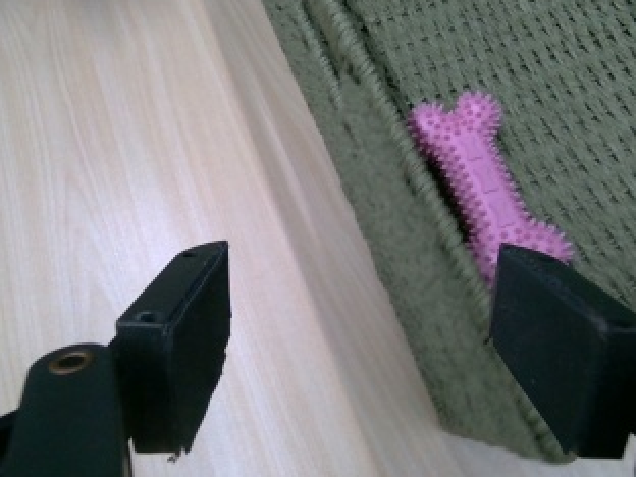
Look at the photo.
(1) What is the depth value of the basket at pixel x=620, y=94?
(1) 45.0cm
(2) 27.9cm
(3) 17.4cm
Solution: 2
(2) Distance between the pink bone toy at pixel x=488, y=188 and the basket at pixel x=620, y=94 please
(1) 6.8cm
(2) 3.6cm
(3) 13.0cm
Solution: 3
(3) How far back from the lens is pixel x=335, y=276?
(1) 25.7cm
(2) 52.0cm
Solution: 1
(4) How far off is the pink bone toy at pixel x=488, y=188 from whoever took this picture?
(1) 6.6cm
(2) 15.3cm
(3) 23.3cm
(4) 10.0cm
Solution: 3
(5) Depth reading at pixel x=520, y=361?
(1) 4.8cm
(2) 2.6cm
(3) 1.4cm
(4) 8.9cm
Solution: 4
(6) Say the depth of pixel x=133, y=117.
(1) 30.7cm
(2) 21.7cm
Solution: 1
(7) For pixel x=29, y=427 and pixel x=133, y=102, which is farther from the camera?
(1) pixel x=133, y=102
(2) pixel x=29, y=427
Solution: 1
